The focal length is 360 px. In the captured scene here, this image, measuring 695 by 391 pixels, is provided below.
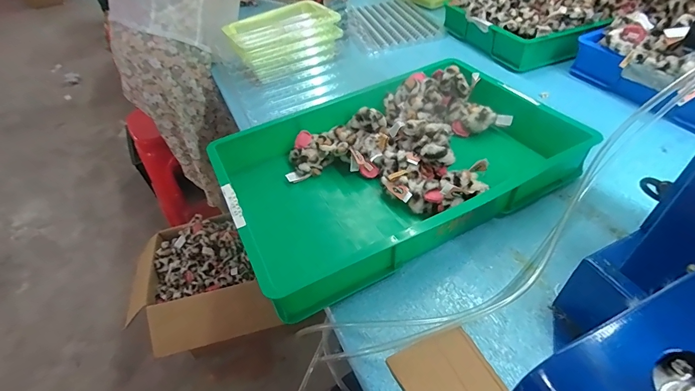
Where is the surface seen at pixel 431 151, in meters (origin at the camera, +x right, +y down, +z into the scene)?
(0.137, -0.071, 0.581)

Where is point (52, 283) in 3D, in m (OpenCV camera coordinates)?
(-1.295, 0.387, 1.569)

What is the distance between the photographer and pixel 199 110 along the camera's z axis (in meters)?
1.128

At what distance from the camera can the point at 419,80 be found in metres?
0.725

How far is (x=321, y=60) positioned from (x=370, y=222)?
49.5 centimetres

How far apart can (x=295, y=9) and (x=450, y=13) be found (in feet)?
1.534

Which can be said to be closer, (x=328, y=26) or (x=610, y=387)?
(x=610, y=387)

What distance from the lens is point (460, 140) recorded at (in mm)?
711

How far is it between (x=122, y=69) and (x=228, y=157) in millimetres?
646

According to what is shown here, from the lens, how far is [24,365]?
51.45 inches

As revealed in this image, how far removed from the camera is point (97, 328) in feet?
4.366

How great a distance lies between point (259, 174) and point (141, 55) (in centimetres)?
61.5

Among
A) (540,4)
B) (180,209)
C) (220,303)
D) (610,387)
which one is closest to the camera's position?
(610,387)

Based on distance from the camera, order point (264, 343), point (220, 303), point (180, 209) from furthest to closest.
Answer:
point (180, 209) → point (264, 343) → point (220, 303)

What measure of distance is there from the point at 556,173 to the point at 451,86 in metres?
0.285

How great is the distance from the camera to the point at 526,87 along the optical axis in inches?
33.48

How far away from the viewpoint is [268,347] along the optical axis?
1.188 m

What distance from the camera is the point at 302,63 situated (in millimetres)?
853

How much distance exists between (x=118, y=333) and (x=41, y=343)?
332mm

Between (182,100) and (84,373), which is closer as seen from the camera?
(182,100)

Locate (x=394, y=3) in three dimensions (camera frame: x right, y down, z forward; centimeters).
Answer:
(17.6, -71.2, 132.4)

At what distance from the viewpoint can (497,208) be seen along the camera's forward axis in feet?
1.811

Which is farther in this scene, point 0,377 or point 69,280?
point 69,280
